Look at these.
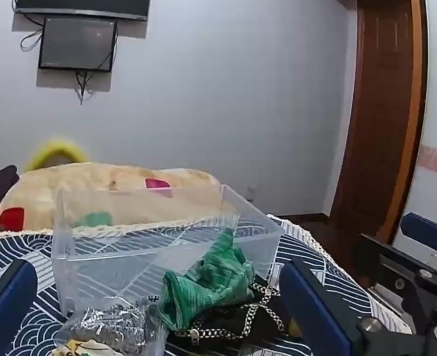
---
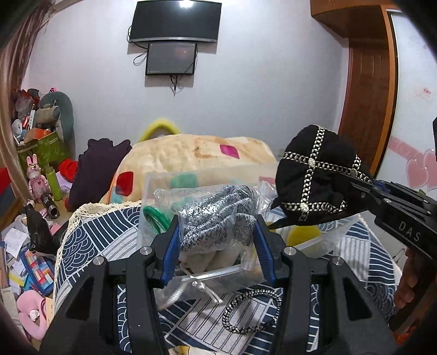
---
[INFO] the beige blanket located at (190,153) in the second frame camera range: 66 centimetres.
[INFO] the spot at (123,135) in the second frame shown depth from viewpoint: 131 centimetres.
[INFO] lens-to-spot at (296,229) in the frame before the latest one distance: 49 centimetres.
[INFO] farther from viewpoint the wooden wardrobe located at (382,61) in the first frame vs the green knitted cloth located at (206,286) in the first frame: The wooden wardrobe.
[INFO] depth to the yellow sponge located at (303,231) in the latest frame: 19 centimetres.
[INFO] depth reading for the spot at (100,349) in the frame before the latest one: 17 centimetres.
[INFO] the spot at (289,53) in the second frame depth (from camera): 125 centimetres.
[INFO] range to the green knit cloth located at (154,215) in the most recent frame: 14 centimetres.
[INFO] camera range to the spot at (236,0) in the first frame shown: 164 centimetres.
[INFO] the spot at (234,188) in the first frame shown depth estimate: 204 centimetres.
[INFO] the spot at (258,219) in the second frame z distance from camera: 11 centimetres.
